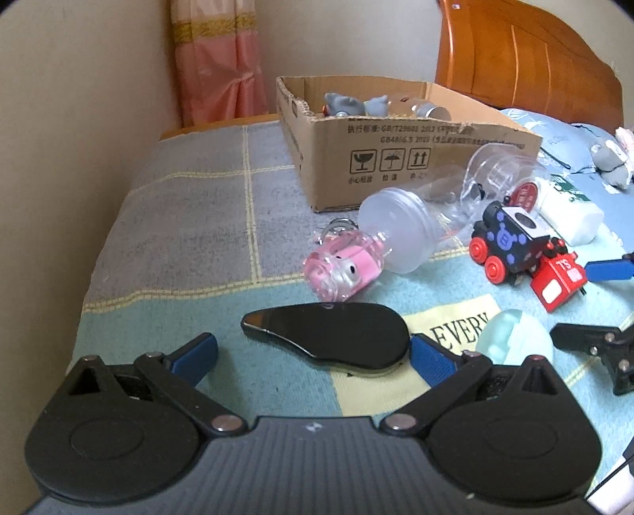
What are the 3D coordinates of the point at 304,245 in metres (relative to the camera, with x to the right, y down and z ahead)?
(-0.007, -0.014, 0.202)

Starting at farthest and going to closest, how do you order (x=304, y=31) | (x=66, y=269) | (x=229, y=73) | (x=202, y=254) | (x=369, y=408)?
(x=304, y=31) > (x=229, y=73) > (x=66, y=269) > (x=202, y=254) > (x=369, y=408)

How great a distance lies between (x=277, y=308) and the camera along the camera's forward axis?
0.499ft

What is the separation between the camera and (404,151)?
0.200 meters

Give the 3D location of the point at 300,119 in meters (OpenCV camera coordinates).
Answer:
(-0.010, -0.108, 0.199)

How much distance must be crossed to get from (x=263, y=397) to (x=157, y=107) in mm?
633

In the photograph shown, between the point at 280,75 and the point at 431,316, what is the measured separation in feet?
3.394

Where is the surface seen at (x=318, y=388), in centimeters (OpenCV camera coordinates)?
(0.2, 5.9, 13.3)

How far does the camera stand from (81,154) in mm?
242

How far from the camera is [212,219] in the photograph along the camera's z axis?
22.0 centimetres

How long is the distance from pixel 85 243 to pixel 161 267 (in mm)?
169

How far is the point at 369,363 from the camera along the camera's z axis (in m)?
0.131

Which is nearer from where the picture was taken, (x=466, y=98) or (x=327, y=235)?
(x=327, y=235)

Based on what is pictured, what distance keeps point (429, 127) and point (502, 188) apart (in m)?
0.070

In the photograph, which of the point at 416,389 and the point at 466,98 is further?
the point at 466,98

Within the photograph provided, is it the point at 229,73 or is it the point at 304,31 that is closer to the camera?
the point at 229,73

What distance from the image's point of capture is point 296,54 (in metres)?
0.846

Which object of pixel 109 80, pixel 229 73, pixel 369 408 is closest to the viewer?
pixel 369 408

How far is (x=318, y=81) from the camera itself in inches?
14.02

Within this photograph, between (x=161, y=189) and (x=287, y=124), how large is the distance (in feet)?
0.467

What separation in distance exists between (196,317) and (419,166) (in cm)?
19.2

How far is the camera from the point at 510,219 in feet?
0.505

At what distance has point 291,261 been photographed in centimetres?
19.2
